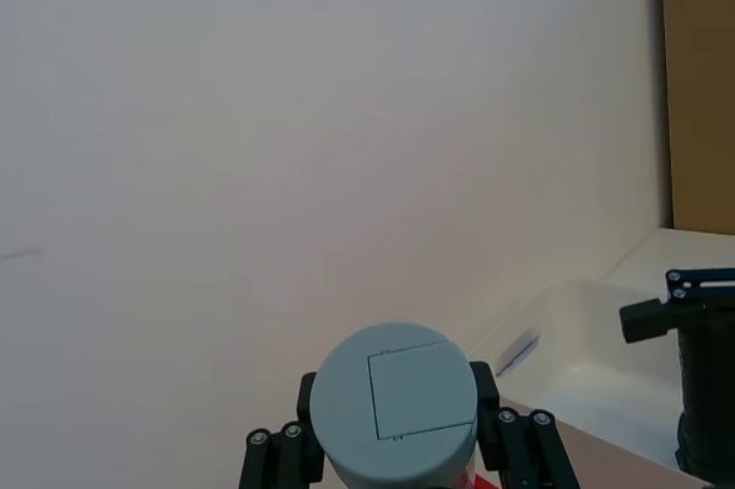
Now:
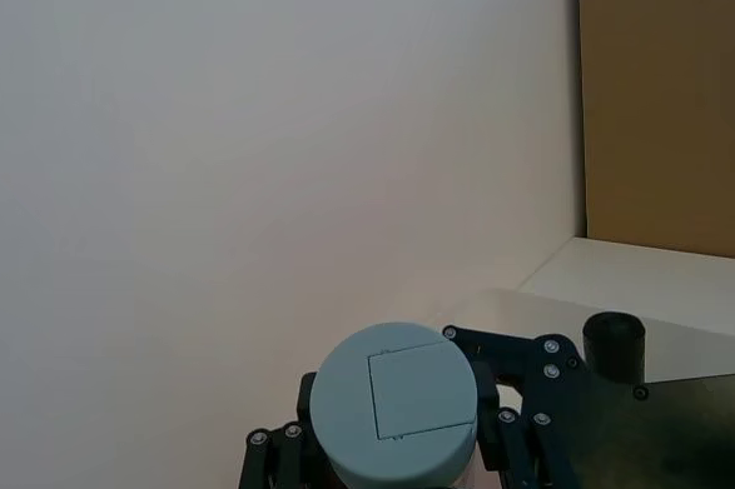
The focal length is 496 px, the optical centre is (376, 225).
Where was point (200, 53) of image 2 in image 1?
[288, 60]
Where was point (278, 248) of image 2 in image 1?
[361, 243]
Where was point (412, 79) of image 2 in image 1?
[487, 73]
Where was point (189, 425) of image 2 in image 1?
[284, 410]
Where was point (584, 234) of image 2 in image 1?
[670, 225]
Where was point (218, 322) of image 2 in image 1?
[308, 313]
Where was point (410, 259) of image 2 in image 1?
[488, 252]
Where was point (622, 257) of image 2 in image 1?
[714, 247]
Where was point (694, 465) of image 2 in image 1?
out of view
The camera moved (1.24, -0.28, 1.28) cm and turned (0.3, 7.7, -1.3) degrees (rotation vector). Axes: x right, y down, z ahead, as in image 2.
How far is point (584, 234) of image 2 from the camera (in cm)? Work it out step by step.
In image 1: (670, 225)
Lens distortion: small
Corrected for the turn = (670, 225) rotated by (-0.3, -7.7, 1.3) degrees = (586, 233)
Shift in x = 586 - 584 = 2 px, too small to triangulate
Depth ≈ 91.9 cm
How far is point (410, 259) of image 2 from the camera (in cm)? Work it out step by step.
In image 1: (488, 252)
Lens distortion: small
Corrected for the turn = (488, 252) rotated by (-0.3, -7.7, 1.3) degrees = (419, 256)
Shift in x = 419 - 410 = 9 px, too small to triangulate
Depth ≈ 57.9 cm
